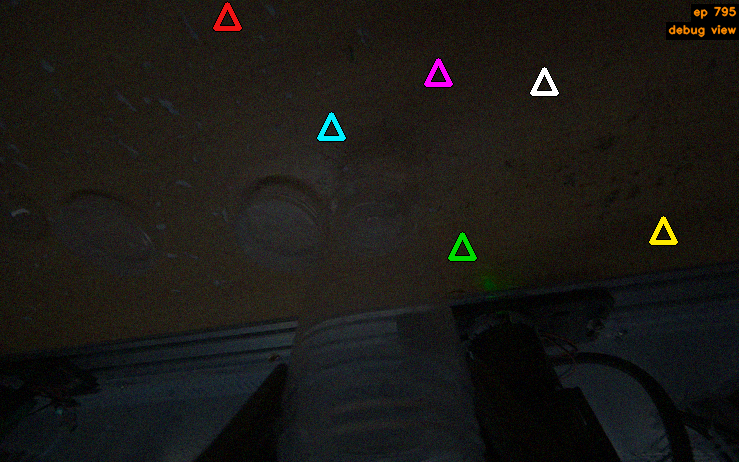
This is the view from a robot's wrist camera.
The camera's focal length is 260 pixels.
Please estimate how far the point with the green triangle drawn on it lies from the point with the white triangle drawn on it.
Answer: 11.7 cm
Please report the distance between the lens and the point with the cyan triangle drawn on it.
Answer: 16.0 cm
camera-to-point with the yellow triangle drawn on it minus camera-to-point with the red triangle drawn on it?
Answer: 7.5 cm
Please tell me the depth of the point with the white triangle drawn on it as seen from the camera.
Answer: 14.5 cm
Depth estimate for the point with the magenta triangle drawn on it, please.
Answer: 14.3 cm
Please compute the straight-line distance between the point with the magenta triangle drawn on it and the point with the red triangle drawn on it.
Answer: 11.2 cm
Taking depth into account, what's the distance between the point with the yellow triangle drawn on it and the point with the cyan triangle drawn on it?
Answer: 26.6 cm
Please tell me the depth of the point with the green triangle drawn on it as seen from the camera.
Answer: 21.5 cm
